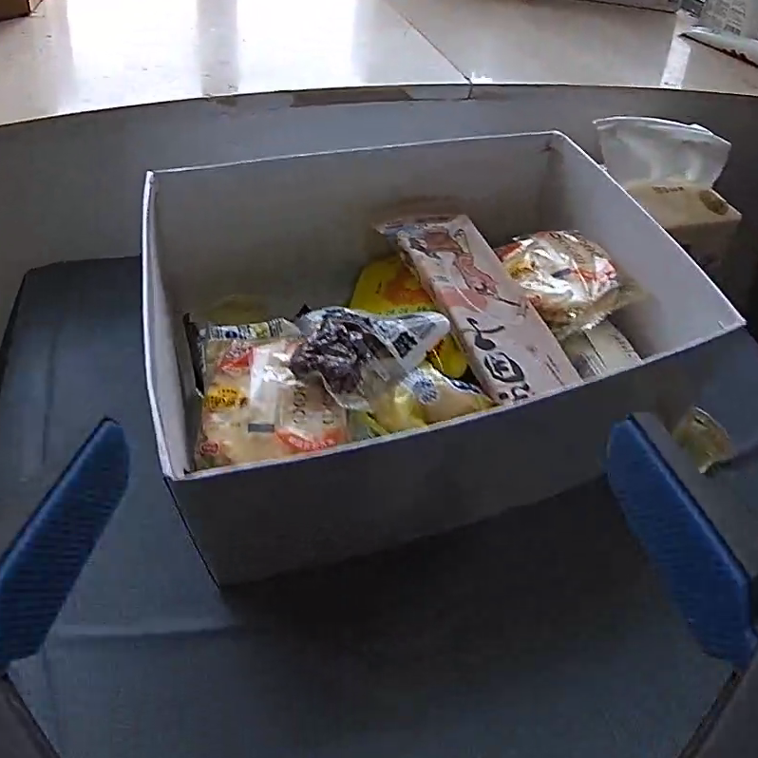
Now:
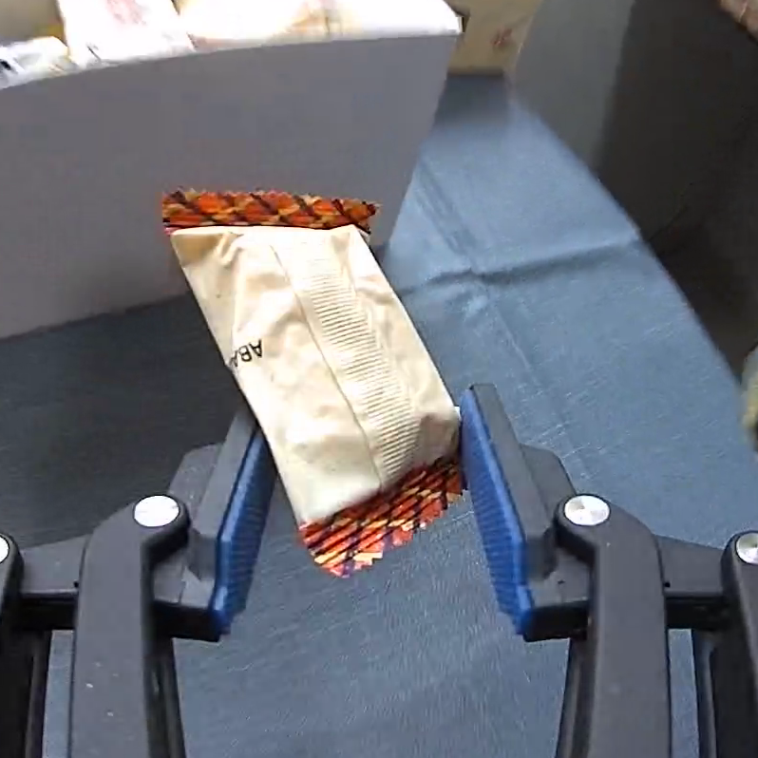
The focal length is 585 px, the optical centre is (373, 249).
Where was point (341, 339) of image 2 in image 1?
hidden
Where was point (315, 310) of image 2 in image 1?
hidden
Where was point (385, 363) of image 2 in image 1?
out of view
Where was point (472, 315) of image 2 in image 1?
hidden
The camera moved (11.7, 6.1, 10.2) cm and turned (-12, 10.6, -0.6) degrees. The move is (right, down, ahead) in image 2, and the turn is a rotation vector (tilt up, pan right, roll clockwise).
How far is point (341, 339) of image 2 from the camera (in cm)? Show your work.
Same point in image 1: hidden, so can't triangulate
Depth by eye ~ 11.4 cm
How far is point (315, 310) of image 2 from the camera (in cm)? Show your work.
Same point in image 1: hidden, so can't triangulate
Depth by eye ~ 11.6 cm
